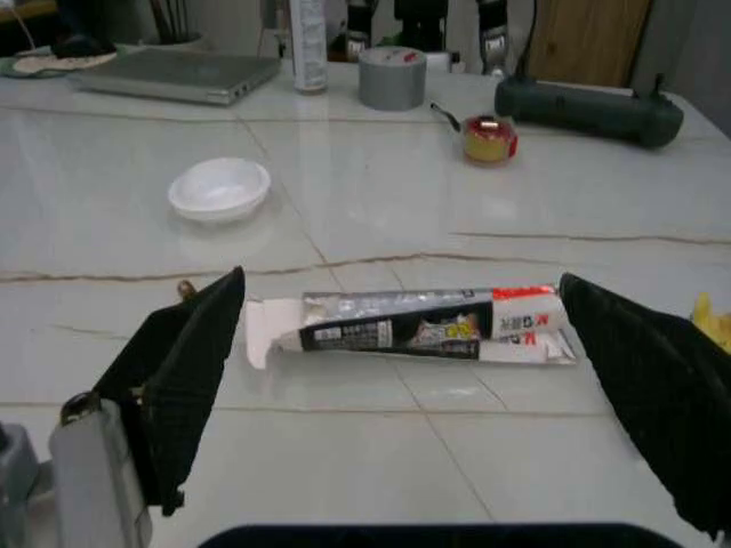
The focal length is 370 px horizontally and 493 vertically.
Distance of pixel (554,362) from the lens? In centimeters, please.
23.2 cm

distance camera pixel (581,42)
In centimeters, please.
168.6 cm

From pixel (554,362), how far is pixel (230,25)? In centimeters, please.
270.2 cm

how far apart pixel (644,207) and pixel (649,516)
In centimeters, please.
27.2 cm

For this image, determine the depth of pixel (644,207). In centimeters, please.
36.0 cm

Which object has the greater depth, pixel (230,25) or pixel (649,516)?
pixel (230,25)

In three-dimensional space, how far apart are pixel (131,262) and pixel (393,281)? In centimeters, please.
21.8 cm

